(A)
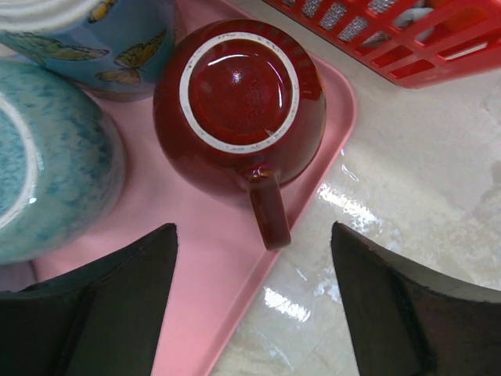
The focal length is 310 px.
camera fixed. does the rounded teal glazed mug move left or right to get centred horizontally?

right

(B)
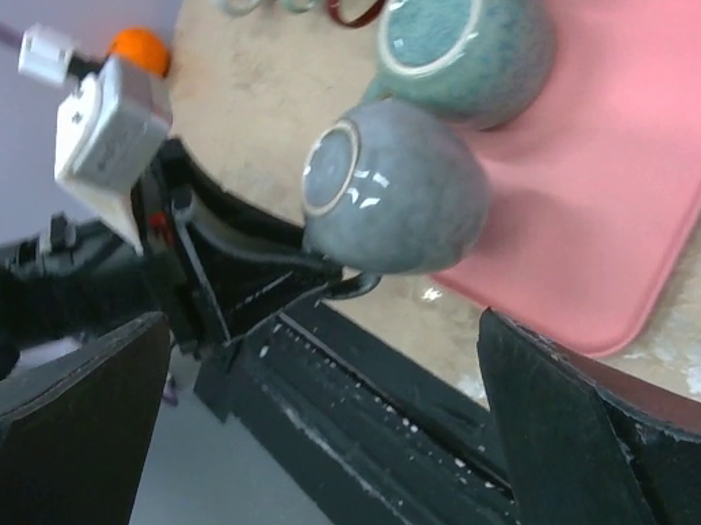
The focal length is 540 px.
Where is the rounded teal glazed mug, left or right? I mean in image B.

right

